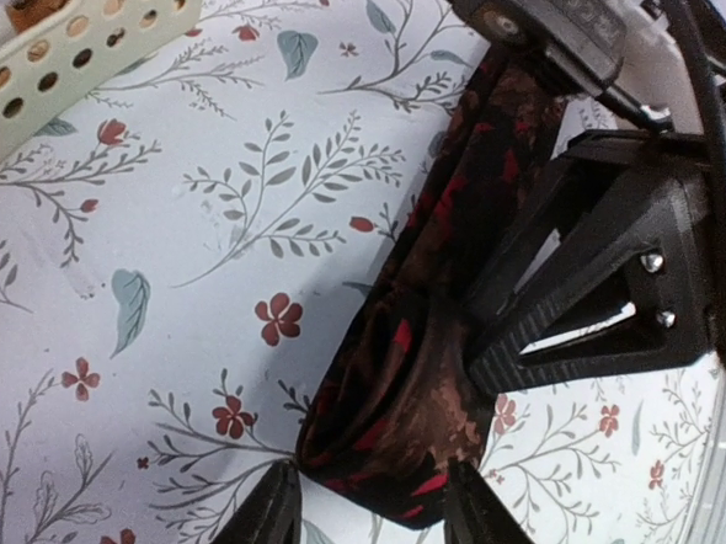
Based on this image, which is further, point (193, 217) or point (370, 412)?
point (193, 217)

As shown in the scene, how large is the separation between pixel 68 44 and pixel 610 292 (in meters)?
0.202

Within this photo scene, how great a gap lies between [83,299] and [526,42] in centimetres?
15.9

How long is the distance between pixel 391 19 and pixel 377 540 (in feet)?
0.805

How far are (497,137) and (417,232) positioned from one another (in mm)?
68

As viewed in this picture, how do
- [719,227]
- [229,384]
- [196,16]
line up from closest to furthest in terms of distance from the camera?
[719,227], [229,384], [196,16]

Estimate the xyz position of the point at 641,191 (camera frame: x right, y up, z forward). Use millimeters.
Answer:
(75, 21, 94)

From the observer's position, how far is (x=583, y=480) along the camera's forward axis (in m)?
0.162

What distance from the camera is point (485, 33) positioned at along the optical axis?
0.119 meters

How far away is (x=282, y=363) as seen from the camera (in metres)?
0.132

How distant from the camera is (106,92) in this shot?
13.4 centimetres

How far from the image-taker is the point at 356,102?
175 millimetres

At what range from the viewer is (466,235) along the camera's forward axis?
163 mm

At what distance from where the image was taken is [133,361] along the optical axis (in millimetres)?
114

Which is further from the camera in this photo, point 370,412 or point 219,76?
point 219,76

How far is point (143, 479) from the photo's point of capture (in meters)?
0.105

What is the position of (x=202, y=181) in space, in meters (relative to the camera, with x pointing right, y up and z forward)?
(-0.057, 0.032, 0.139)

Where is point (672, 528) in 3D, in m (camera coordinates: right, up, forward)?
(0.192, -0.162, 0.178)

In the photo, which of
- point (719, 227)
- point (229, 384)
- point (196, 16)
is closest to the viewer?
point (719, 227)

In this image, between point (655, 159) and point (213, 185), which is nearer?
point (655, 159)

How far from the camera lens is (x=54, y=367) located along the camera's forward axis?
0.341ft

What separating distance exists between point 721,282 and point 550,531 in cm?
12.7

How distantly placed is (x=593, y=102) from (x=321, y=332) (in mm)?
263
